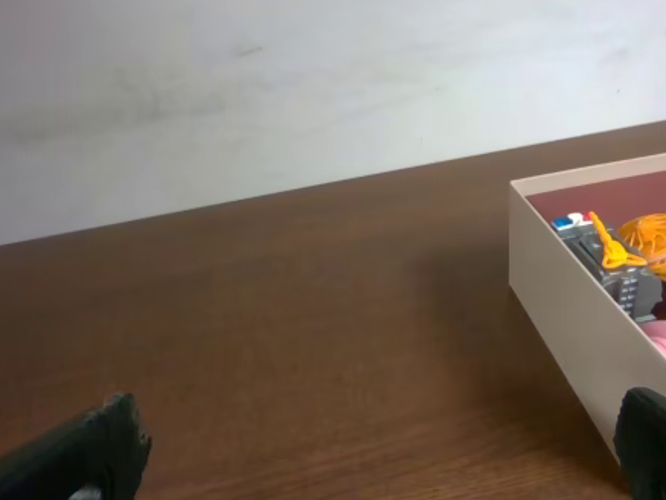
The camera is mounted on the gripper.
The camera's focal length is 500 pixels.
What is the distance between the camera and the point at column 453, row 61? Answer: 56.7 centimetres
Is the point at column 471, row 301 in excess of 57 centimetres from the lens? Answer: no
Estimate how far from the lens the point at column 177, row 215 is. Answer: 62.7 centimetres
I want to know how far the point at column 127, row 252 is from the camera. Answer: 57.1 centimetres
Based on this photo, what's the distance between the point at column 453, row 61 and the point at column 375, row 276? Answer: 29.5 centimetres
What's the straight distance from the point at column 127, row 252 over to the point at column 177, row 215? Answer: 8.1 centimetres
